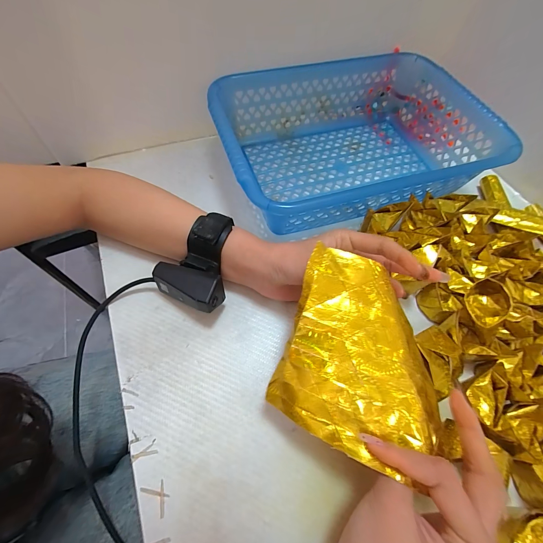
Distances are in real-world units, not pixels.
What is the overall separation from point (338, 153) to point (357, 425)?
1.194 ft

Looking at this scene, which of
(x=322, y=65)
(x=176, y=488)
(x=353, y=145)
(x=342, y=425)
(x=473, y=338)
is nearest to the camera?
(x=342, y=425)

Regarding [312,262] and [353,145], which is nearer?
[312,262]

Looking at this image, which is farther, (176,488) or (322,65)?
(322,65)

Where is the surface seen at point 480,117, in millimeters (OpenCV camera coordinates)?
(265, -196, 347)

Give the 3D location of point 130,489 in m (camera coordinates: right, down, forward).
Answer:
(-0.145, 0.225, 0.281)

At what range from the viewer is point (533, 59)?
1.458 feet

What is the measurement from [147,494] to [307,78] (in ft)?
1.621

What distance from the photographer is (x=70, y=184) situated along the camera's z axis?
266mm

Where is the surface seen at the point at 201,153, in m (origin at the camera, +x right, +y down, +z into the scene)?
(-0.103, -0.174, 0.403)

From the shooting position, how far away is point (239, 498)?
213 millimetres

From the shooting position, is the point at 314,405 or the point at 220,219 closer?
the point at 314,405

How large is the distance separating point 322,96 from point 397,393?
0.407 m

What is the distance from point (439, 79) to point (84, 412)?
0.630m

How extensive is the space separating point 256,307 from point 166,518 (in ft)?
0.601

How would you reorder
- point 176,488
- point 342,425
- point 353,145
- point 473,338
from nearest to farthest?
point 342,425 → point 176,488 → point 473,338 → point 353,145

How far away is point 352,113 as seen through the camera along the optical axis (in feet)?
1.452

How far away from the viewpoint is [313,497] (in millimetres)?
217

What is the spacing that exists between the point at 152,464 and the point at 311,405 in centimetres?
14.0

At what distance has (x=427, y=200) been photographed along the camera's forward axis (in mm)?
345

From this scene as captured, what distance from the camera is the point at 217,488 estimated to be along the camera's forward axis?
215 millimetres

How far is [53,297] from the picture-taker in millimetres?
1050

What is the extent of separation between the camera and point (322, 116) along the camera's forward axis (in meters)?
0.431
